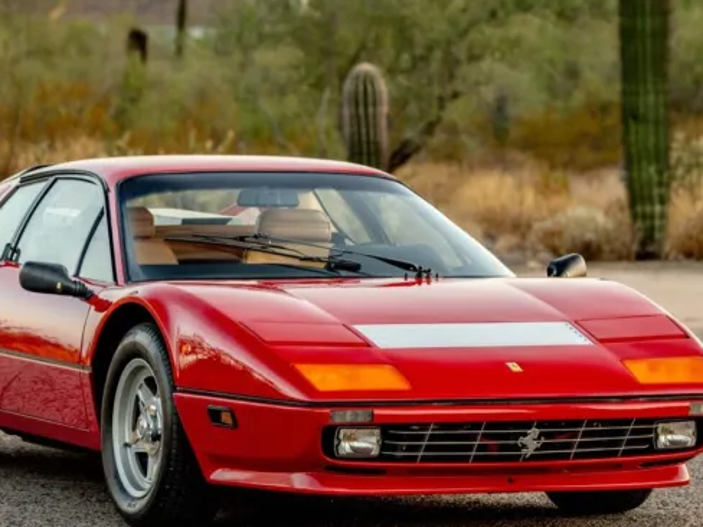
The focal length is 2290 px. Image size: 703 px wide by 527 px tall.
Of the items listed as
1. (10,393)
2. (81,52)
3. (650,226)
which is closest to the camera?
(10,393)

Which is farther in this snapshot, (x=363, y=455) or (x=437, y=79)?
(x=437, y=79)

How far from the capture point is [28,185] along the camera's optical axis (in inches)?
389

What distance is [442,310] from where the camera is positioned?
814 cm

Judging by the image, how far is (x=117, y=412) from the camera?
833 centimetres

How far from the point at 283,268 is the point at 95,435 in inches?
37.9

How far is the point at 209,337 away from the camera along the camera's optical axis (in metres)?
7.75

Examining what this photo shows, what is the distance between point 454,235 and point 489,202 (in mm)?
17642

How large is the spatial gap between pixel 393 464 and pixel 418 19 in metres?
25.9

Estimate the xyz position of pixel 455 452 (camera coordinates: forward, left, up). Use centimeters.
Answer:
(772, -35, -64)

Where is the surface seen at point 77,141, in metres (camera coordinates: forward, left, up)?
(26.68, 3.20, 1.42)

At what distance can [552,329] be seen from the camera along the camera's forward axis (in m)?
8.14

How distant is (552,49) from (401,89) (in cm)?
1021

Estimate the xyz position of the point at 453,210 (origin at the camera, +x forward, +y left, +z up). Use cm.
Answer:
(2733, -121, 63)

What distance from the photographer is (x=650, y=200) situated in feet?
76.0

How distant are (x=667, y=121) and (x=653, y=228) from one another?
110 cm

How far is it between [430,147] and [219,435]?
28333 millimetres

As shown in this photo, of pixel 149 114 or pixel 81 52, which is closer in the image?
pixel 149 114

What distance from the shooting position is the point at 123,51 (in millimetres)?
47373

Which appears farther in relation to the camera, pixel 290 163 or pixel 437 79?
pixel 437 79

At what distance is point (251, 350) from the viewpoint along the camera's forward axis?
763 cm

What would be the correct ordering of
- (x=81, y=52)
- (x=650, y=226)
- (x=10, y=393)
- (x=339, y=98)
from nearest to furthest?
(x=10, y=393) < (x=650, y=226) < (x=339, y=98) < (x=81, y=52)

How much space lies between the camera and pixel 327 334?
25.4 feet
